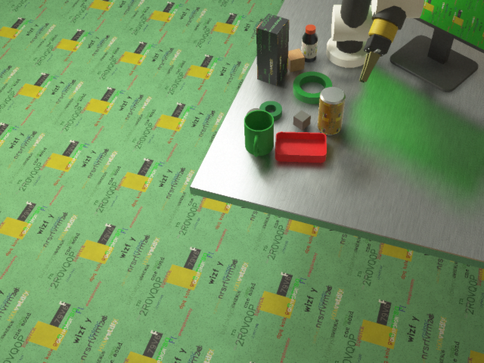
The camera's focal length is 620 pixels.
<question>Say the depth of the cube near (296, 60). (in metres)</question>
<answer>About 1.82 metres</answer>
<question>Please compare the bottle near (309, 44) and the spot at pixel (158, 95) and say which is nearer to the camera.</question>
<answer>The bottle near (309, 44)</answer>
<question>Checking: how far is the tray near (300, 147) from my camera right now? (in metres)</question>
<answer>About 1.65 metres</answer>
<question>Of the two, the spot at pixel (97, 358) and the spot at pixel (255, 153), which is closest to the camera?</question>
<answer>The spot at pixel (255, 153)</answer>
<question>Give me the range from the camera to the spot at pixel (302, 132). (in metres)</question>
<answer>About 1.65 metres</answer>
